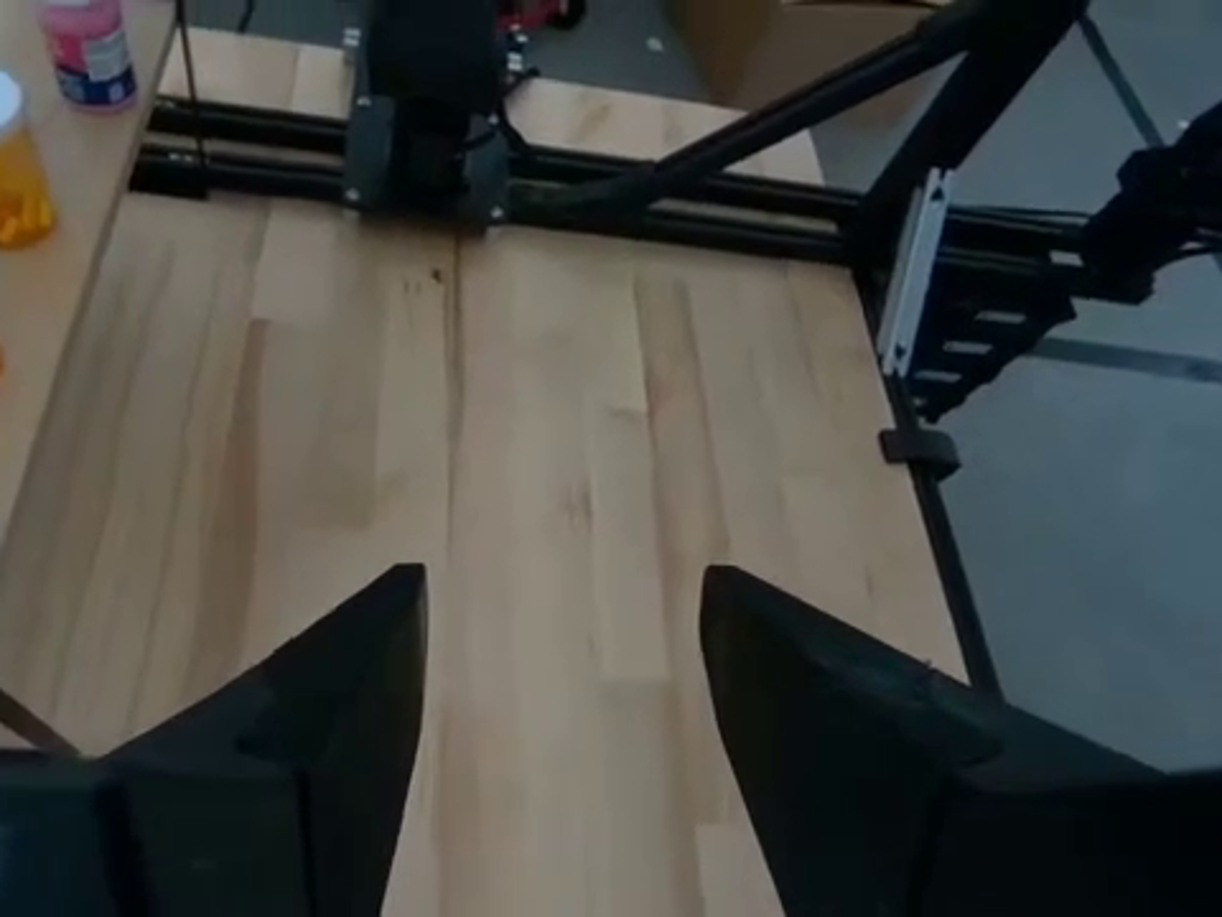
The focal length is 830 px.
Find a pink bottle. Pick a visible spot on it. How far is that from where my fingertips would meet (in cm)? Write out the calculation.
Where the fingertips would meet: pixel (578, 610), depth ≈ 11.0 cm
Pink bottle: pixel (103, 42), depth ≈ 40.5 cm
Forward = object depth - fingertip depth = 40.5 - 11.0 = 29.5 cm
Right of the fingertips ≈ -20.8 cm
Down from the fingertips ≈ -22.9 cm
Distance = sqrt(forward^2 + right^2 + down^2) = sqrt(29.5^2 + (-20.8)^2 + (-22.9)^2) = 42.7 cm
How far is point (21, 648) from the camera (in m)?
0.432
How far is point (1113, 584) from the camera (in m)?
1.629
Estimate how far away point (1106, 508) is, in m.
1.729
